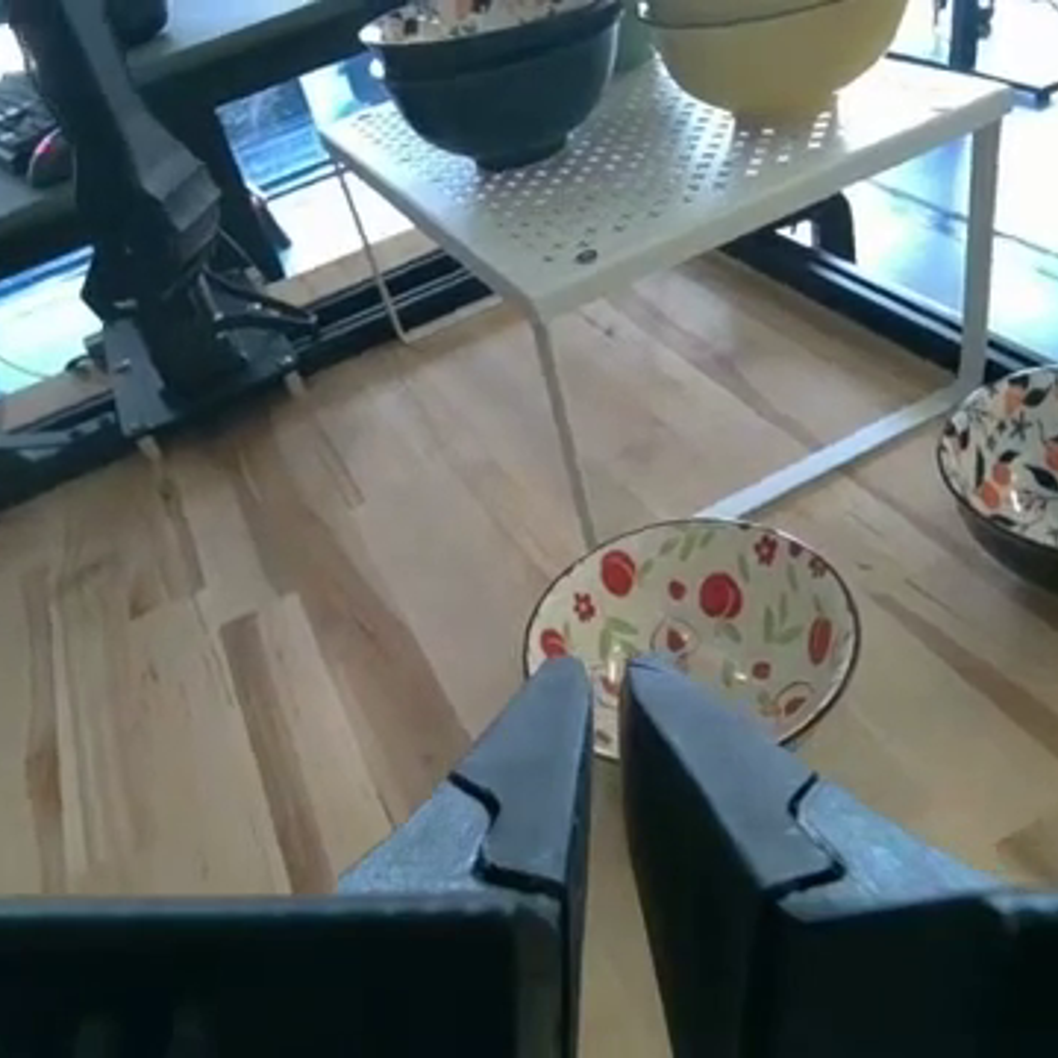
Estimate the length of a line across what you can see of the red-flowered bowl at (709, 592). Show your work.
Physical size: about 12.2 cm
Opposite edges: (523, 651), (856, 617)
Apparent size = sqrt((856 - 523)^2 + (651 - 617)^2) = 335 px
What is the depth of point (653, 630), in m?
0.40
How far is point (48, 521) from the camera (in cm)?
61.8
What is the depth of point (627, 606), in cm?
39.8
